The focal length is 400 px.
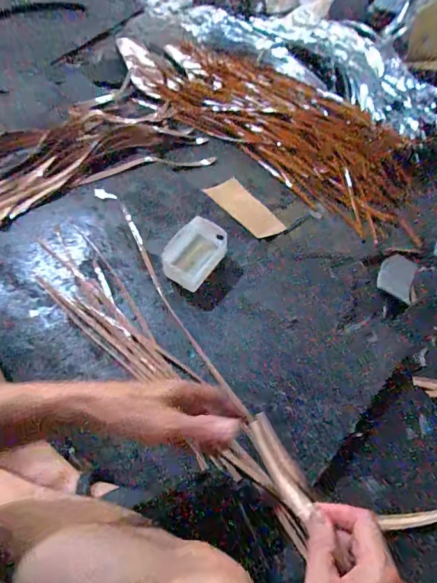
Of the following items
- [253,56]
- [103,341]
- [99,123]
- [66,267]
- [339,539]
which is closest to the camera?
[339,539]

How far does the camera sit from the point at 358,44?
913mm

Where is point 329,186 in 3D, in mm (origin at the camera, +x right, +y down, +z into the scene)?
(214, -203, 774)

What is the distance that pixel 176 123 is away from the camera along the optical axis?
849 mm

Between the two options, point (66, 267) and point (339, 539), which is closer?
point (339, 539)

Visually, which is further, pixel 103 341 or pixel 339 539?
pixel 103 341

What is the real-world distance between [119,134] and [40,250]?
0.979 feet

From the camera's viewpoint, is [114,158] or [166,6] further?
[166,6]

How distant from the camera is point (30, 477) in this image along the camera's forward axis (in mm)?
456

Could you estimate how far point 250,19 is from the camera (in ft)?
3.521

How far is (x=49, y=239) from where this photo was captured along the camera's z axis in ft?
2.187

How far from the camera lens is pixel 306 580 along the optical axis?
0.317 metres

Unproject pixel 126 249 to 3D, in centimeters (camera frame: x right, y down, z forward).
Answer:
(-15.1, -6.9, 66.0)

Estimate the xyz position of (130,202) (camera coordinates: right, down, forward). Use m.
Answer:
(-0.155, -0.156, 0.708)

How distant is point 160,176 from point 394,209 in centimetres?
44.5

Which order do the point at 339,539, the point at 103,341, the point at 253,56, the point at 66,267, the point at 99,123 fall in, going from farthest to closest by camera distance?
the point at 253,56, the point at 99,123, the point at 66,267, the point at 103,341, the point at 339,539

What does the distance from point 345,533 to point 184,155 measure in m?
0.689

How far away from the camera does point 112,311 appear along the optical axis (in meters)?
0.606

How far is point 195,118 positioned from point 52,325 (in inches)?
21.19

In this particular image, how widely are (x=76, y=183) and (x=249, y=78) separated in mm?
481

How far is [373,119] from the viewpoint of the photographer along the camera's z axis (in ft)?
2.642

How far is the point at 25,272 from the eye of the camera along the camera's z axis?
0.632 meters

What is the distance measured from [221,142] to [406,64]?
0.412m
